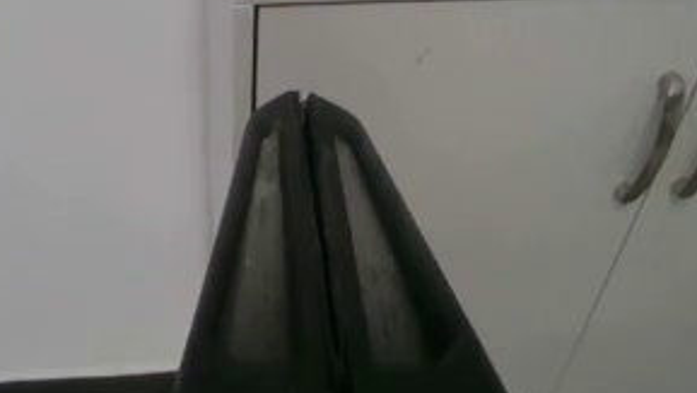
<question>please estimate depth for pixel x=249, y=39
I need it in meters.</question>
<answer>Approximately 0.330 m.</answer>
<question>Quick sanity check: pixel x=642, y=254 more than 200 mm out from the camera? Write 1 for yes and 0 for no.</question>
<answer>1</answer>
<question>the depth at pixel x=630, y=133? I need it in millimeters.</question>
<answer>Approximately 436 mm.</answer>
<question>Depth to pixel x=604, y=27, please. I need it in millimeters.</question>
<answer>Approximately 382 mm.</answer>
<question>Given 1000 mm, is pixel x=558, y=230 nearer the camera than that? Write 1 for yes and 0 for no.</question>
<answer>1</answer>
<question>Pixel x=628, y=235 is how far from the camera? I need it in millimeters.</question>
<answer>Approximately 495 mm.</answer>
